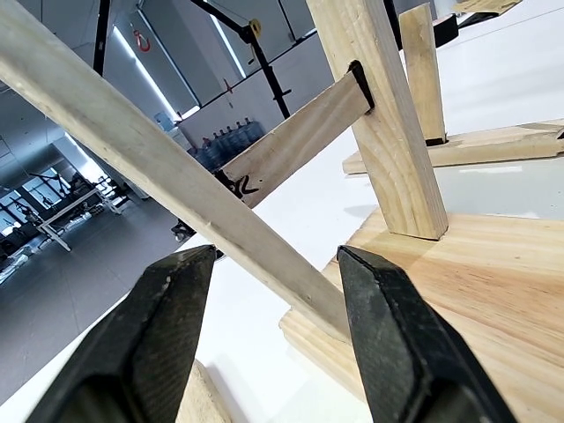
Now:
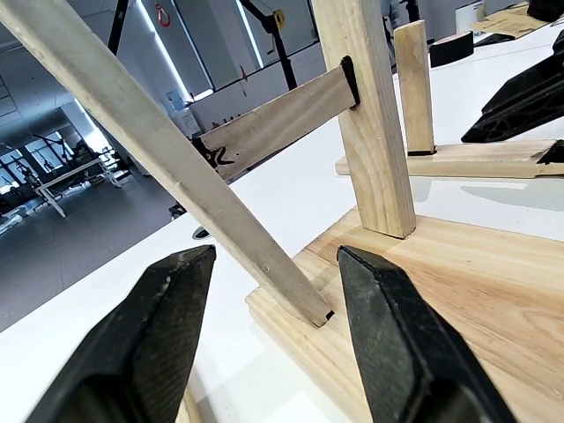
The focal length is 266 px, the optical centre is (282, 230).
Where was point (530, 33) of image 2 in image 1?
[513, 8]
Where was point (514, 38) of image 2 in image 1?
[497, 14]
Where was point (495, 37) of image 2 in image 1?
[478, 16]
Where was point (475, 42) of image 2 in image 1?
[458, 24]
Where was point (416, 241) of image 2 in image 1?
[452, 241]
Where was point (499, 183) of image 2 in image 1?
[522, 167]
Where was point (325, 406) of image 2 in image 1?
out of view
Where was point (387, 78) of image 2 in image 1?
[400, 77]
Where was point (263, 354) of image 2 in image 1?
[307, 383]
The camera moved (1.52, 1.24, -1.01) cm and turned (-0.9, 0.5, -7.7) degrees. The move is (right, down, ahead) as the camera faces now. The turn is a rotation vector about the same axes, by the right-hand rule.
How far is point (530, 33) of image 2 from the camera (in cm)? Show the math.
In image 1: (513, 8)
Lens distortion: too large to triangulate
Depth ≈ 62.5 cm
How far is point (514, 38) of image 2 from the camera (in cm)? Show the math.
In image 1: (497, 14)
Lens distortion: small
Without the rotation = (497, 14) rotated by (0.9, -0.5, 7.7) degrees = (523, 40)
Parallax in x = 523 - 514 = 9 px, too small to triangulate
Depth ≈ 64.2 cm
